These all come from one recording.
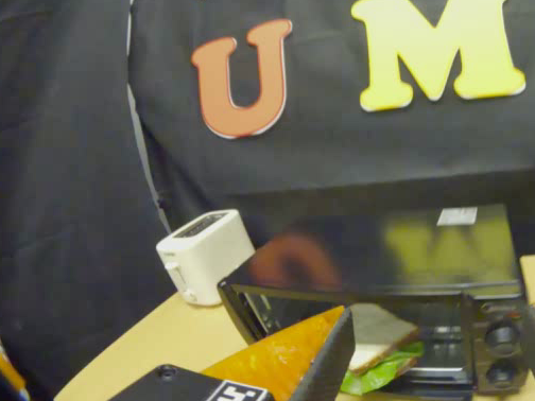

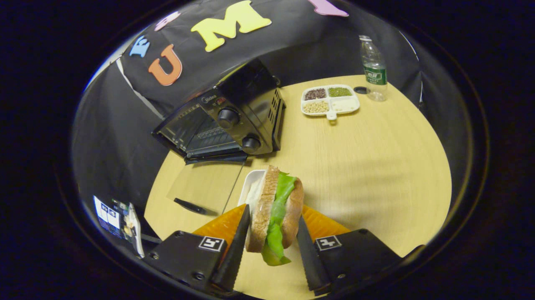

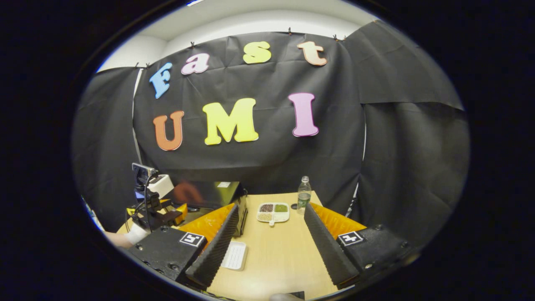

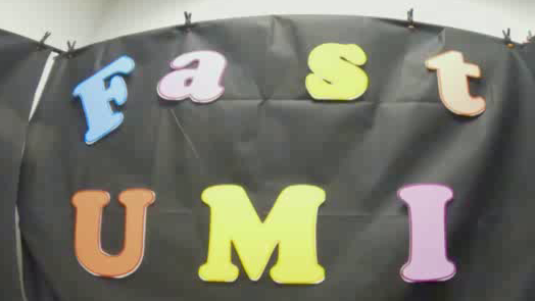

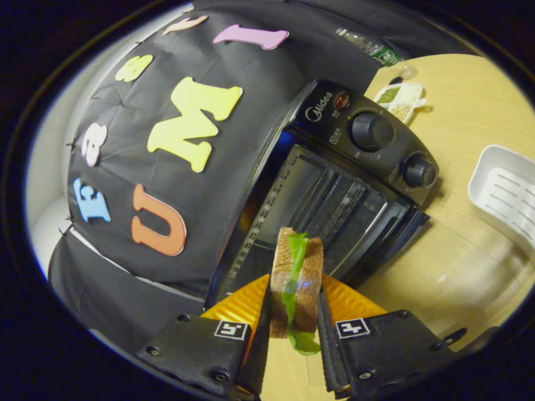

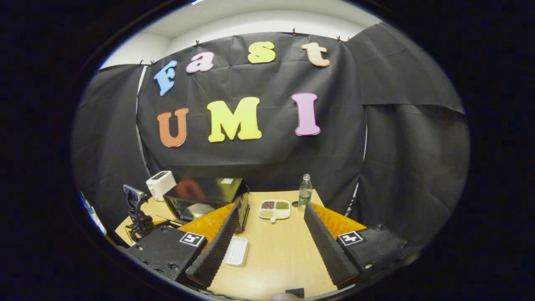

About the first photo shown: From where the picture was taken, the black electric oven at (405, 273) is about 0.31 meters away.
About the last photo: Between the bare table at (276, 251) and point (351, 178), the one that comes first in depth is the bare table at (276, 251).
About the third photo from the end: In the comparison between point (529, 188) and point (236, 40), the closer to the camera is point (529, 188).
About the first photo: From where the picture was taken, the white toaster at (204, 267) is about 0.72 meters away.
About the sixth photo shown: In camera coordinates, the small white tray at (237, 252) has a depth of 0.34 meters.
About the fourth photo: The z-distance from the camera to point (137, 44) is 1.09 meters.
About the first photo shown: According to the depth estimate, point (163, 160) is 1.06 meters from the camera.
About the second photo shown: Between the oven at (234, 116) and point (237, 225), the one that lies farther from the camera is the oven at (234, 116).
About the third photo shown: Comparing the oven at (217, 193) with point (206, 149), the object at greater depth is point (206, 149).
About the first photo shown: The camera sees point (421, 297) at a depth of 0.26 meters.
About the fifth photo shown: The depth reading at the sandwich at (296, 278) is 0.11 meters.
